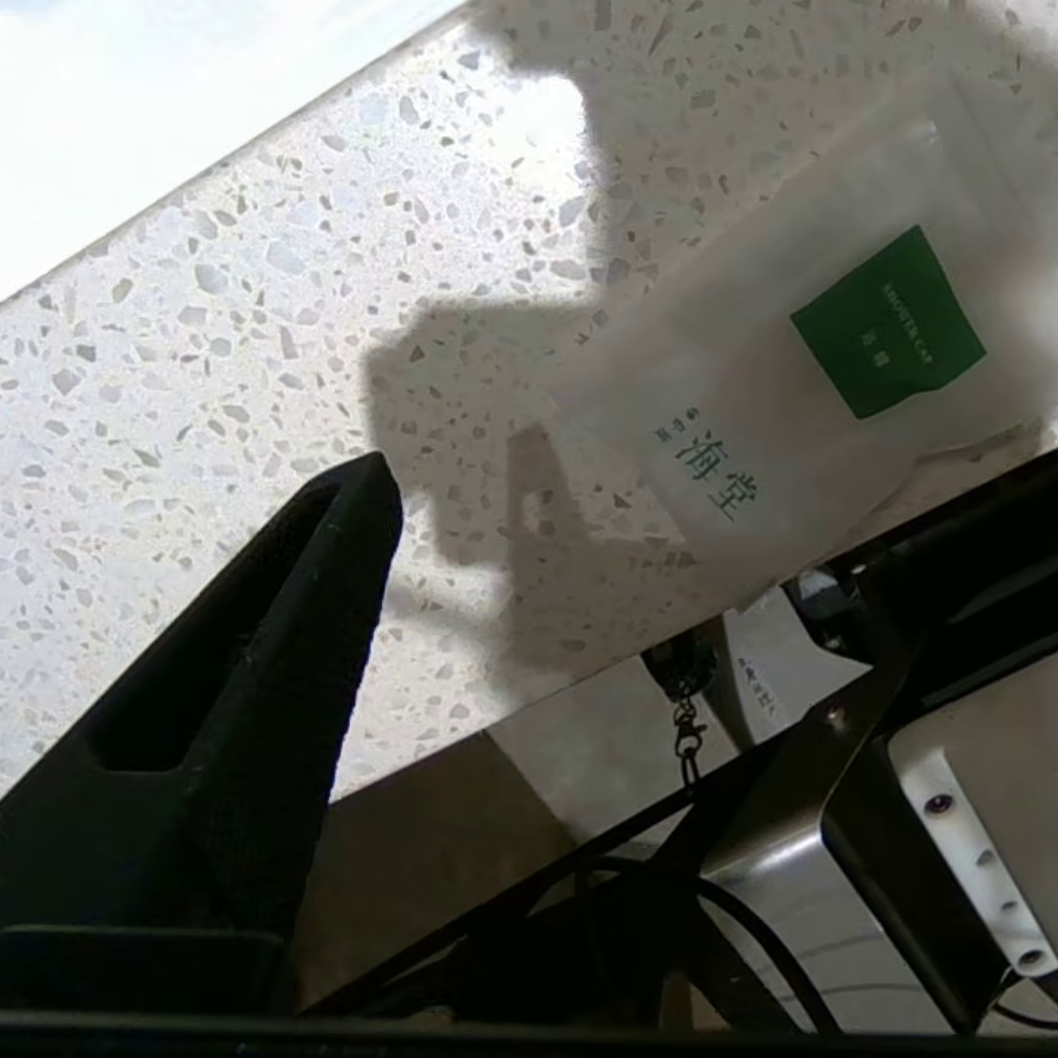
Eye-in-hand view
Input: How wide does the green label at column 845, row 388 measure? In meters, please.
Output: 0.029 meters
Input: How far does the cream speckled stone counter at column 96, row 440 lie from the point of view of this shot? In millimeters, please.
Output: 199 millimeters
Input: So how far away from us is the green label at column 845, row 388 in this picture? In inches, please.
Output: 7.6 inches
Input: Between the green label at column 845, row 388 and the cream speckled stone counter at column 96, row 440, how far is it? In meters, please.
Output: 0.157 meters
